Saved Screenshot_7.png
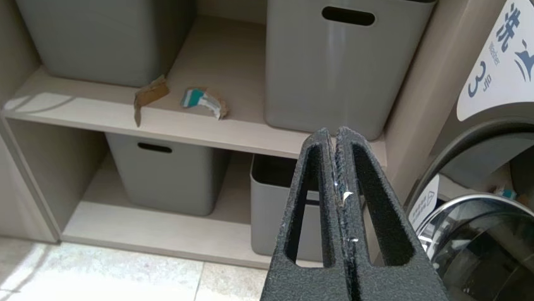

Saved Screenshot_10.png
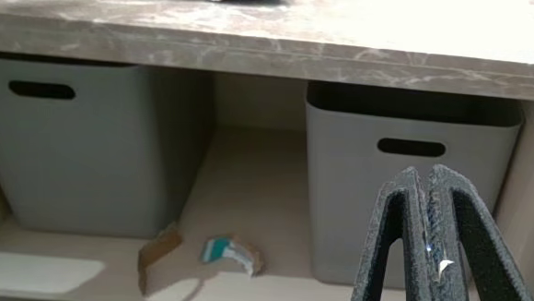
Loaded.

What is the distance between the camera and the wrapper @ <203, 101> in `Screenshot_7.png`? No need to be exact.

The depth is 80 centimeters.

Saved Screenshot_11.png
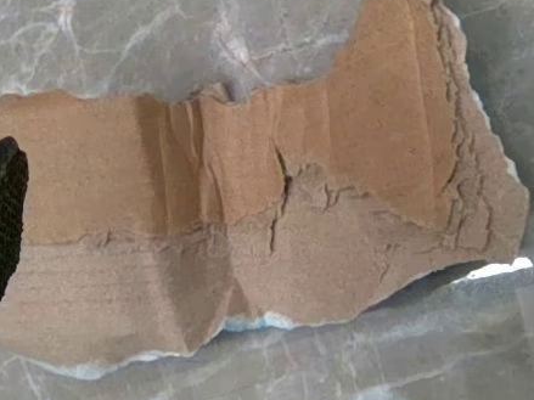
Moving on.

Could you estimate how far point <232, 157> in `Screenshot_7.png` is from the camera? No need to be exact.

121 centimeters or so.

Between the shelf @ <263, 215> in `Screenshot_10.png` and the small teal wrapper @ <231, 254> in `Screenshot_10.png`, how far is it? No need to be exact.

10 centimeters or so.

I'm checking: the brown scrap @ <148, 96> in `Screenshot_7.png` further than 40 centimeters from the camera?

yes

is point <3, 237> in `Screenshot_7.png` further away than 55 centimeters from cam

yes

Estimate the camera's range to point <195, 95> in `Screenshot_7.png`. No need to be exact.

Roughly 80 centimeters from the viewpoint.

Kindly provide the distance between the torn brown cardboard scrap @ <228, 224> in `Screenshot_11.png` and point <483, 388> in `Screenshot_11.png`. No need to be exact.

Roughly 7 centimeters.

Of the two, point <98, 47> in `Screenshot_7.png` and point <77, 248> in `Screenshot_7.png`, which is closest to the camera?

That's point <98, 47> in `Screenshot_7.png`.

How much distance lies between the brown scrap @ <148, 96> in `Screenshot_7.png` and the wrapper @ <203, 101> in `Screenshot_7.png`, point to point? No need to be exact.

My estimate is 10 centimeters.

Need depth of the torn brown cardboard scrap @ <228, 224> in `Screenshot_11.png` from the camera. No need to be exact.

I'd estimate 18 centimeters.

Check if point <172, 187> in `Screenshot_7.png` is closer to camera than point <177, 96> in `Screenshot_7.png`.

no

